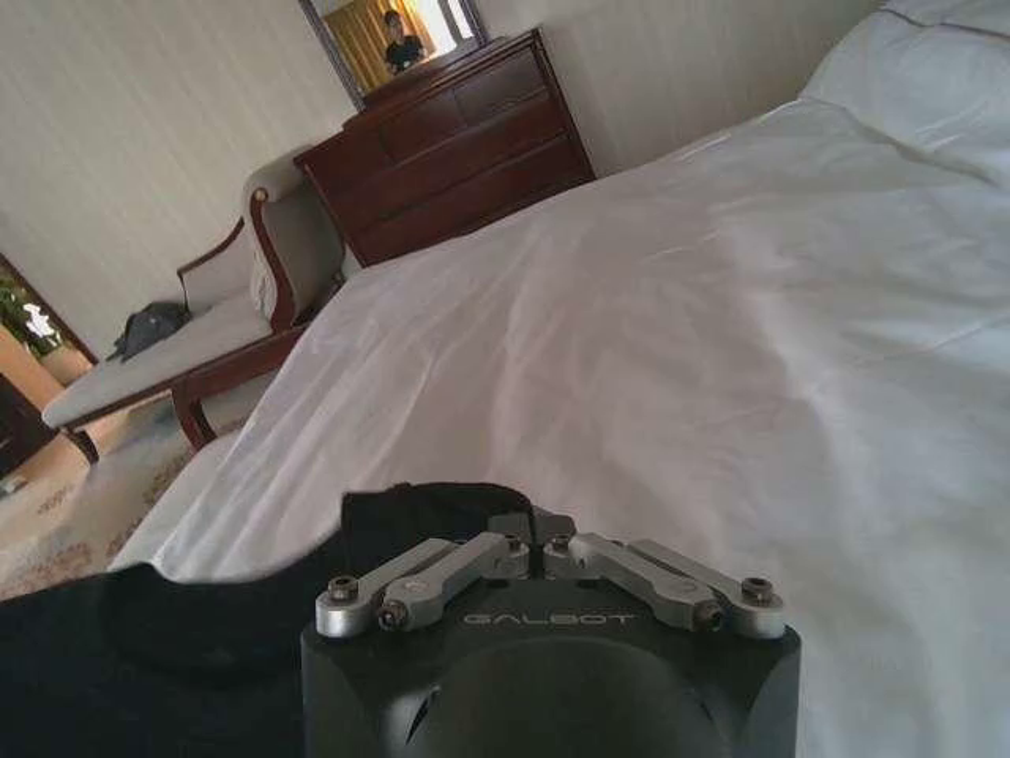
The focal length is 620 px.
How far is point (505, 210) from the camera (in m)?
2.646
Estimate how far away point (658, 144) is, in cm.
287.6
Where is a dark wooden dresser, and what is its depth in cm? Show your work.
Position in the image: (475, 142)
Edge pixels: (326, 203), (564, 101)
Apparent size = sqrt((564 - 326)^2 + (203 - 101)^2) = 259 px
Physical size: about 109.1 cm
Depth = focal length * physical size / apparent size = 620 * 109.1 / 259 = 261.2 cm
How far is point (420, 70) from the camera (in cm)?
278.3
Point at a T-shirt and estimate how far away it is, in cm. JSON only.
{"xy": [401, 56], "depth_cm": 276.2}
